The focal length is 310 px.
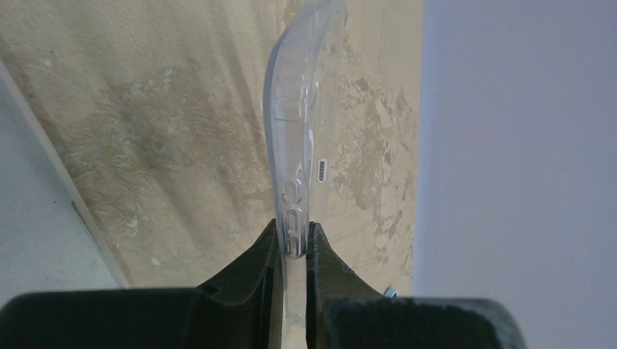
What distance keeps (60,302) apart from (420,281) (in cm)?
68.0

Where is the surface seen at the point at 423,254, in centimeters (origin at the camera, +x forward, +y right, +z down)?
(59.4, 21.1, 14.7)

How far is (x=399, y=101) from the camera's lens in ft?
1.21

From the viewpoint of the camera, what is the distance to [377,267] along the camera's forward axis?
0.44 metres

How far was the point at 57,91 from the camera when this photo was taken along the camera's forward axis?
0.12 meters

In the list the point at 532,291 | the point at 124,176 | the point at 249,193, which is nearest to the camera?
the point at 124,176

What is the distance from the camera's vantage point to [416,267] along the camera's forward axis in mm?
612

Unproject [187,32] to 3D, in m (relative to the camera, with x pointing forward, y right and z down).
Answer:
(0.152, -0.062, -0.071)

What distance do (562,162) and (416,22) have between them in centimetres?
24.8

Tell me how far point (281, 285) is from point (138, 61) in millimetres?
115

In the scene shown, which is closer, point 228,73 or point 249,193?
point 228,73

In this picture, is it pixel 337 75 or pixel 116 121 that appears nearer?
pixel 116 121

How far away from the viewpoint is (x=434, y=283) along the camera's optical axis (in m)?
0.62

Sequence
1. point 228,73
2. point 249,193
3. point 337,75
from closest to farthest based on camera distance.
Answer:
1. point 228,73
2. point 249,193
3. point 337,75

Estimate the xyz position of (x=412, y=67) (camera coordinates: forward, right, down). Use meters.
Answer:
(0.373, 0.118, -0.132)

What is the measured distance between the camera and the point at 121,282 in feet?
0.50

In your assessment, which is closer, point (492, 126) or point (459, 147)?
point (492, 126)

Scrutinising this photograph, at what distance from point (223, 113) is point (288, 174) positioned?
93mm

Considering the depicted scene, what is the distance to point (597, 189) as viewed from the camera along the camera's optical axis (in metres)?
0.37

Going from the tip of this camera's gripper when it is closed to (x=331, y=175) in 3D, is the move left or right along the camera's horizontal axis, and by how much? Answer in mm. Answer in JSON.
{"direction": "right", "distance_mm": 24}

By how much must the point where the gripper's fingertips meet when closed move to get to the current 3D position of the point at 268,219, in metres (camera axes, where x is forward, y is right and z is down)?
(0.084, -0.026, 0.008)

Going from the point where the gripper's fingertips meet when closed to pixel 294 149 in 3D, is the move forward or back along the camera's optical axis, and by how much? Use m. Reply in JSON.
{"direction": "back", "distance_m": 0.044}

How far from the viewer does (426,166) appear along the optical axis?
493 mm

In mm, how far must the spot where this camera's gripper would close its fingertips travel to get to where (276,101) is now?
68

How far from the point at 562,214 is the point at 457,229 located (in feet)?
0.49

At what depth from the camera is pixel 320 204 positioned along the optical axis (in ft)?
0.93

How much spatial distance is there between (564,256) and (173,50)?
1.771ft
